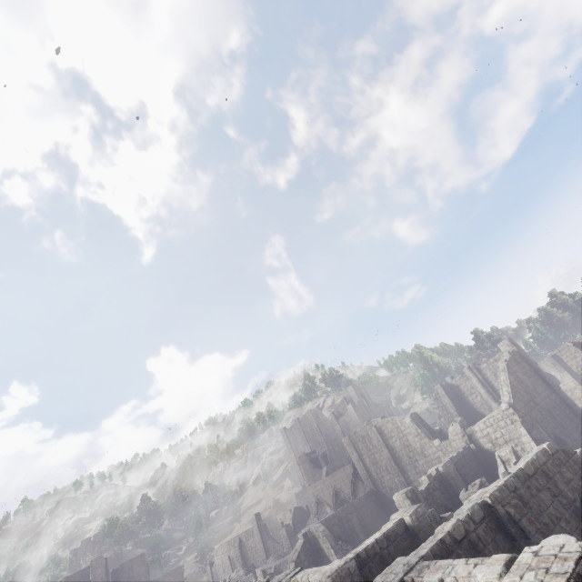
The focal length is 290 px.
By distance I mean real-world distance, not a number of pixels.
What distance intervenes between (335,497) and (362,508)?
26.8 ft

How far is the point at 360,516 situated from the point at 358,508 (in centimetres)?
71

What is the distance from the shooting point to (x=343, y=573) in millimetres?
10602

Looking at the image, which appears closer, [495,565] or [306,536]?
[495,565]

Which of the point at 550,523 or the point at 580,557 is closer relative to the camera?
the point at 580,557

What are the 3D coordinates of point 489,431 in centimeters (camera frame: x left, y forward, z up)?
(-1652, 2419, -1168)

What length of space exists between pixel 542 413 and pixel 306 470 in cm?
4184

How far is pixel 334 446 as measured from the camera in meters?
56.1

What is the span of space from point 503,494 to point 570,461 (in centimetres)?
563

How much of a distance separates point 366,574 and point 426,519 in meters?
3.96

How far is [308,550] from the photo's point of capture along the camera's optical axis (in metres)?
27.1

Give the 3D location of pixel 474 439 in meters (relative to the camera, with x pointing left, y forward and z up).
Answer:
(-15.86, 25.19, -12.87)

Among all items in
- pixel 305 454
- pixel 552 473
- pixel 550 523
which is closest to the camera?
pixel 550 523

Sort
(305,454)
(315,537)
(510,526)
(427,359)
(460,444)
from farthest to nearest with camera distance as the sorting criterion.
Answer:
(427,359) → (305,454) → (315,537) → (460,444) → (510,526)

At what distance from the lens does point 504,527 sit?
32.9 ft

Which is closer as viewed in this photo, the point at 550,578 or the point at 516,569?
the point at 550,578

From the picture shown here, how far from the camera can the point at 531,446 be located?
69.5 ft

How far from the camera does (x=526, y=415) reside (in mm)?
23109

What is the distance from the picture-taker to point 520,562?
577cm

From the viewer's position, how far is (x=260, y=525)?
46.1 m

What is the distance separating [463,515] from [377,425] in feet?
81.9

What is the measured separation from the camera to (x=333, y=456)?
54000mm

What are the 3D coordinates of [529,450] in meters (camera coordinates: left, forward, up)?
(-17.44, 21.27, -11.66)
